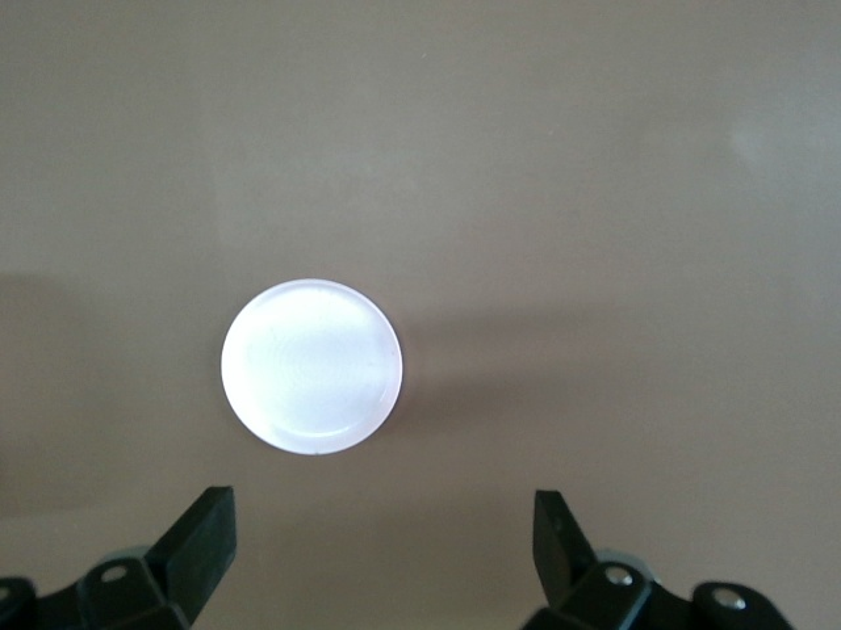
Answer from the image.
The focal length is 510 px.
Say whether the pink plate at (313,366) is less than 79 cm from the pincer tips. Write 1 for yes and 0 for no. 1
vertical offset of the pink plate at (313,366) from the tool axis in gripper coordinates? 3.6 cm down
